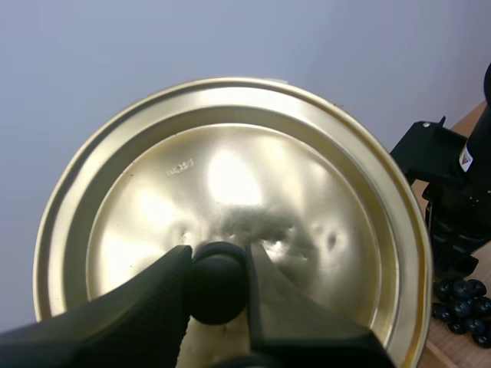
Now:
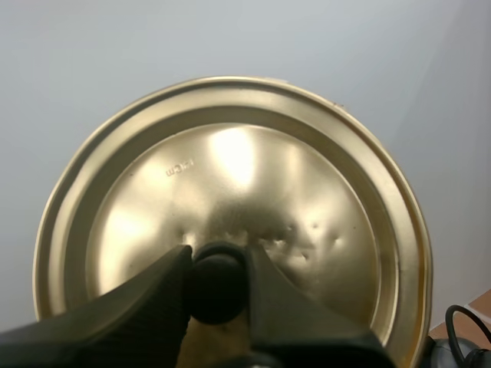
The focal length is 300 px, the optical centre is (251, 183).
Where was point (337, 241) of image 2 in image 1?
moved
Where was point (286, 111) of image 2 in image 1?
moved
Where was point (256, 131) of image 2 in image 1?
moved
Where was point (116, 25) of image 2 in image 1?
out of view
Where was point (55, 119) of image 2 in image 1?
out of view
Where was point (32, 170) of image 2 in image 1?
out of view
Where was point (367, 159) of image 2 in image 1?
moved
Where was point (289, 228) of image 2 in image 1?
moved
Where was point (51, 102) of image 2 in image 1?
out of view
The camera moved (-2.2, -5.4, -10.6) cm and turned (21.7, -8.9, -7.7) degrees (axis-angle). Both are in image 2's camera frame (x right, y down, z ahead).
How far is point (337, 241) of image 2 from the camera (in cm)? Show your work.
In image 1: it moved, so can't triangulate
Depth by eye ≈ 13.5 cm
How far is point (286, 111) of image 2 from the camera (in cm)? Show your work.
In image 1: it moved, so can't triangulate
Depth by eye ≈ 13.1 cm
